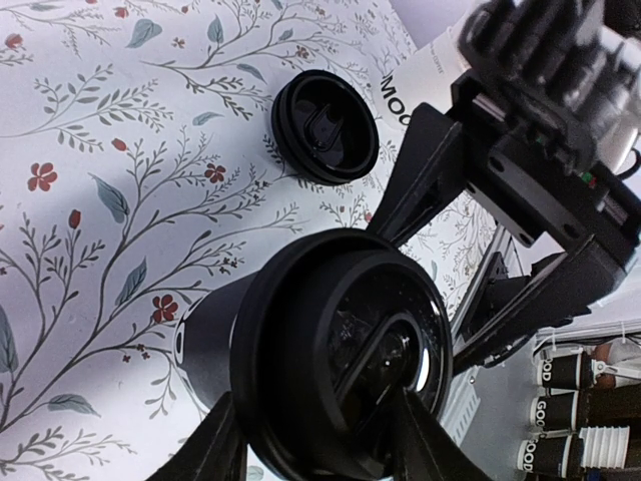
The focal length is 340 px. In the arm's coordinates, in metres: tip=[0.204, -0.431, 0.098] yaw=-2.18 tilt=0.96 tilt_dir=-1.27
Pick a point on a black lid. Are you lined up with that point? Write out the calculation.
Black lid: at (324, 125)
Spot straight below the gripper: (318, 408)
Error right in the image: about 0.084 m
Error up in the image: about 0.173 m
Image right, in the arm's axes = (cos(yaw), sin(yaw)) = (cos(-2.18), sin(-2.18)) = (-0.572, -0.820)
Image up, in the arm's axes = (-sin(yaw), cos(yaw)) = (0.820, -0.572)
Move = error right * image right + error up * image up = 0.084 * (-0.572, -0.820) + 0.173 * (0.820, -0.572) = (0.094, -0.168) m
Goal = tip + move = (0.204, -0.431) + (0.094, -0.168) = (0.298, -0.599) m
Length of the move = sqrt(0.094^2 + (-0.168)^2) = 0.193 m
Lined up (within 0.02 m)? 0.193 >= 0.02, so no
